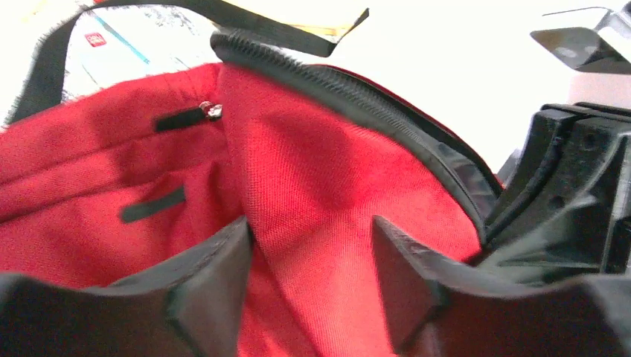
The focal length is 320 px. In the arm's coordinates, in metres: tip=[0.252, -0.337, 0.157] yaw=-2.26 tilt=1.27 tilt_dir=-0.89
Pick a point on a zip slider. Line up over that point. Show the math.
Zip slider: pixel (211, 108)
Going straight down, the gripper lands at: (312, 222)
Offset right in the image ≈ -0.031 m
Offset up in the image ≈ 0.104 m
Image right, in the arm's axes = (cos(yaw), sin(yaw)) = (cos(-2.26), sin(-2.26)) = (-0.636, -0.772)
Image up, in the arm's axes = (-sin(yaw), cos(yaw)) = (0.772, -0.636)
Move = offset right * image right + offset up * image up = -0.031 * (-0.636, -0.772) + 0.104 * (0.772, -0.636) = (0.100, -0.042) m
Target = tip + move = (0.252, -0.337) + (0.100, -0.042) = (0.352, -0.379) m
Distance to move = sqrt(0.100^2 + (-0.042)^2) = 0.108 m
Already lined up (within 0.02 m)? 0.108 >= 0.02, so no
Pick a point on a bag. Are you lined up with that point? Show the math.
Bag: pixel (219, 189)
Going straight down, the gripper lands at: (312, 222)
Offset right in the image ≈ -0.020 m
Offset up in the image ≈ 0.040 m
Image right, in the arm's axes = (cos(yaw), sin(yaw)) = (cos(-2.26), sin(-2.26)) = (-0.636, -0.772)
Image up, in the arm's axes = (-sin(yaw), cos(yaw)) = (0.772, -0.636)
Move = offset right * image right + offset up * image up = -0.020 * (-0.636, -0.772) + 0.040 * (0.772, -0.636) = (0.044, -0.010) m
Target = tip + move = (0.252, -0.337) + (0.044, -0.010) = (0.296, -0.347) m
Distance to move = sqrt(0.044^2 + (-0.010)^2) = 0.045 m
Lined up (within 0.02 m)? 0.045 >= 0.02, so no
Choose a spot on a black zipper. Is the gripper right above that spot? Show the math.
Black zipper: pixel (321, 82)
Going straight down, the gripper lands at: (312, 222)
Offset right in the image ≈ -0.019 m, after correcting for the viewing angle (in raw pixels, the point is right of the landing spot)
Offset up in the image ≈ 0.048 m
Image right, in the arm's axes = (cos(yaw), sin(yaw)) = (cos(-2.26), sin(-2.26)) = (-0.636, -0.772)
Image up, in the arm's axes = (-sin(yaw), cos(yaw)) = (0.772, -0.636)
Move = offset right * image right + offset up * image up = -0.019 * (-0.636, -0.772) + 0.048 * (0.772, -0.636) = (0.049, -0.016) m
Target = tip + move = (0.252, -0.337) + (0.049, -0.016) = (0.301, -0.353) m
Distance to move = sqrt(0.049^2 + (-0.016)^2) = 0.052 m
Lined up (within 0.02 m)? 0.052 >= 0.02, so no
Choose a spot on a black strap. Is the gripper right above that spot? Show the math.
Black strap: pixel (40, 98)
Going straight down, the gripper lands at: (312, 222)
Offset right in the image ≈ -0.140 m
Offset up in the image ≈ 0.098 m
Image right, in the arm's axes = (cos(yaw), sin(yaw)) = (cos(-2.26), sin(-2.26)) = (-0.636, -0.772)
Image up, in the arm's axes = (-sin(yaw), cos(yaw)) = (0.772, -0.636)
Move = offset right * image right + offset up * image up = -0.140 * (-0.636, -0.772) + 0.098 * (0.772, -0.636) = (0.165, 0.046) m
Target = tip + move = (0.252, -0.337) + (0.165, 0.046) = (0.417, -0.291) m
Distance to move = sqrt(0.165^2 + 0.046^2) = 0.171 m
Lined up (within 0.02 m)? 0.171 >= 0.02, so no
